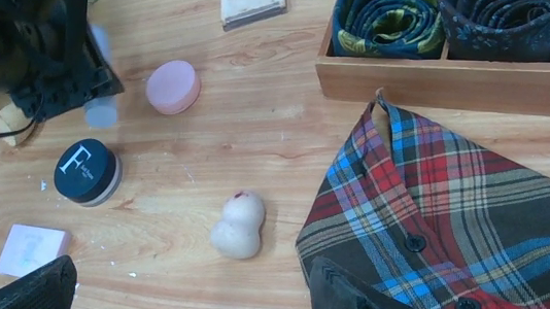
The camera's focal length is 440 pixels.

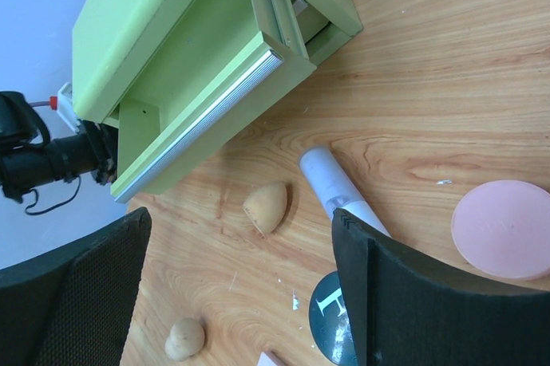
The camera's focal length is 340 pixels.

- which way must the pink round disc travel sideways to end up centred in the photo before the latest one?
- right
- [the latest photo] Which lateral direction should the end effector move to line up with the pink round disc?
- right
